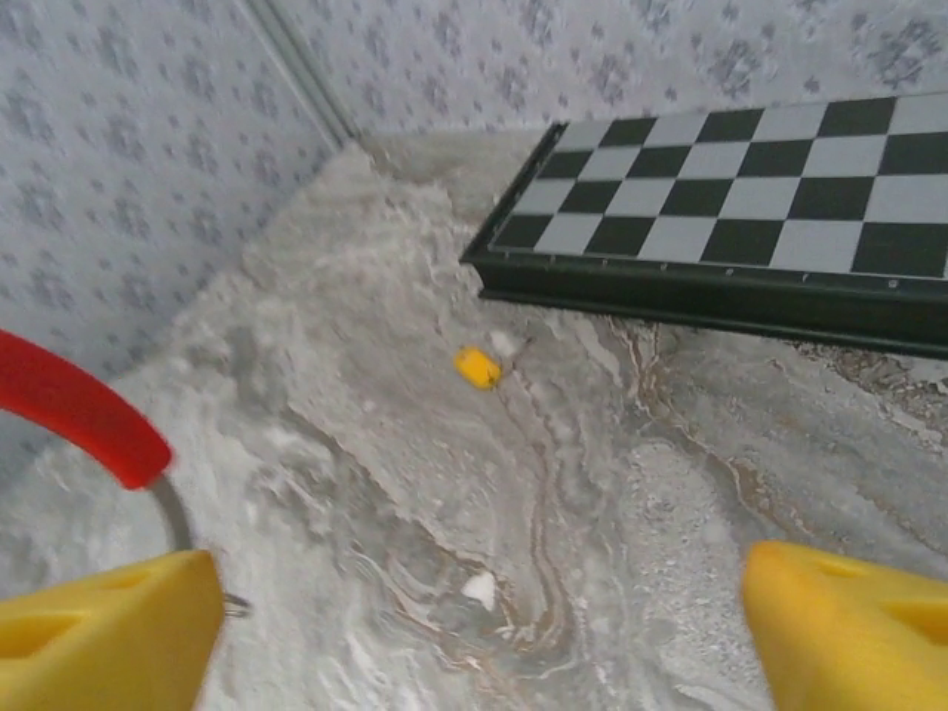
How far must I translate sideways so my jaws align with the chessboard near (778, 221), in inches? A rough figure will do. With respect to the gripper tips, the lateral displacement of the chessboard near (778, 221) is 7in to the right.
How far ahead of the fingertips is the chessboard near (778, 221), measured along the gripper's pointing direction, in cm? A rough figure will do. In the pointing direction, the distance still to close between the jaws and the chessboard near (778, 221) is 28cm.
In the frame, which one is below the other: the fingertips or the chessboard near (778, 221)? In the frame, the fingertips are below the chessboard near (778, 221).
